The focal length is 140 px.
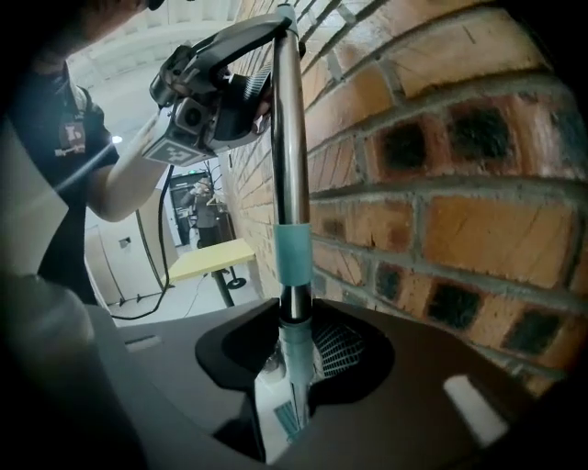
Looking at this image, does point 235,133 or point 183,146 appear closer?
point 183,146

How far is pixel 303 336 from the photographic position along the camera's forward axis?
9.9 centimetres

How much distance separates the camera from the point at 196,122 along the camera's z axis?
0.10 meters

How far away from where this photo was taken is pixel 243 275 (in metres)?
2.54

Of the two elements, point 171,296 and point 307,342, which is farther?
point 171,296

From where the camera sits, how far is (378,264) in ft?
0.43

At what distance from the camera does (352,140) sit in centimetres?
11.8

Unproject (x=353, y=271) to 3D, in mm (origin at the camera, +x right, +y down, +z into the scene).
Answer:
(74, 49, 165)

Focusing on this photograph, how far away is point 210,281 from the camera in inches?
94.32

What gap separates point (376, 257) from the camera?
13.1cm

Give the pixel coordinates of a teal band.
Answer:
(295, 255)

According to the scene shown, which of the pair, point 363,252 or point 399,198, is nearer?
point 399,198

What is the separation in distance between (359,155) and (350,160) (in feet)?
0.04

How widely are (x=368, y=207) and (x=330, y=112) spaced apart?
118 mm

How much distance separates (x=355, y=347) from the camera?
63mm

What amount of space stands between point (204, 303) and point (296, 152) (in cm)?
245.2

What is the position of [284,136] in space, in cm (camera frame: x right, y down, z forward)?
(-0.7, -6.5, 8.2)

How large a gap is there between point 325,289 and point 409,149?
0.23m
